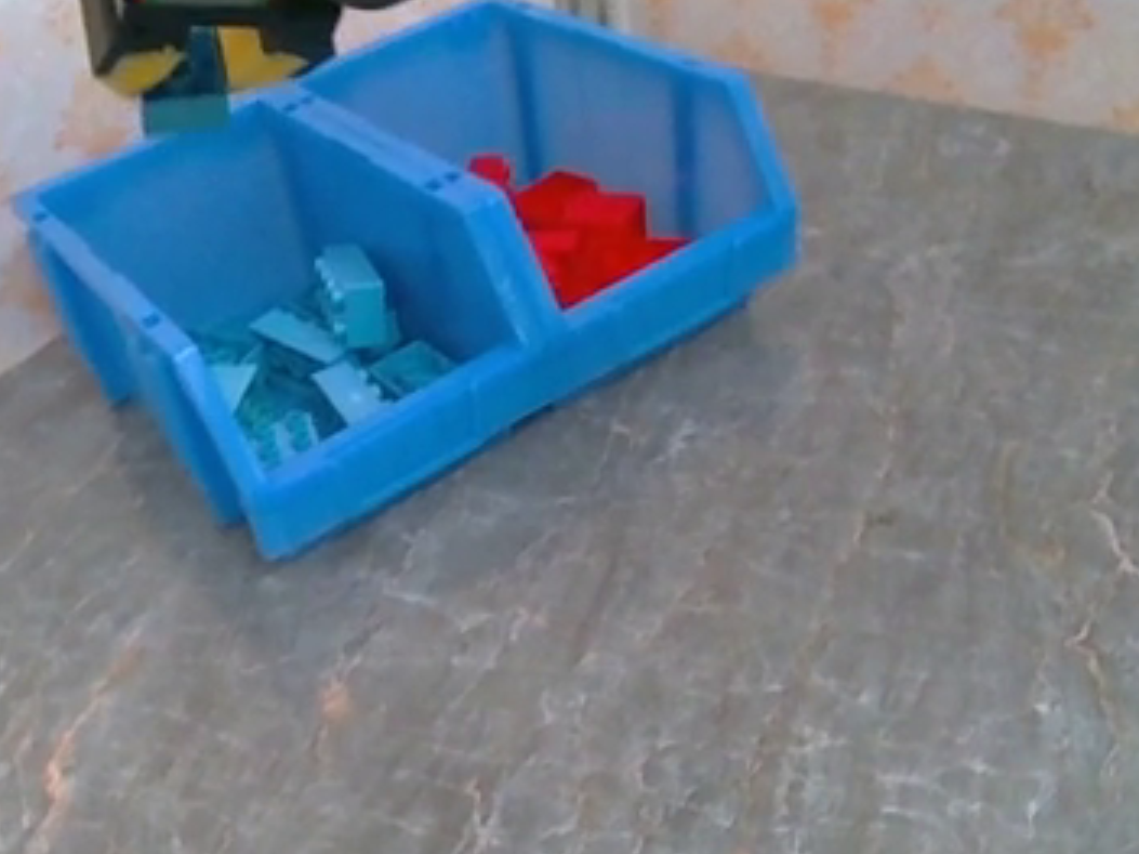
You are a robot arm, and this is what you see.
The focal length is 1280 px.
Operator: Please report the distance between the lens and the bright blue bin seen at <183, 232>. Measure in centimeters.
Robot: 67.6 cm
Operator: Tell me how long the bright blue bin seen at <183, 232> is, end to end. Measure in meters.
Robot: 0.361 m
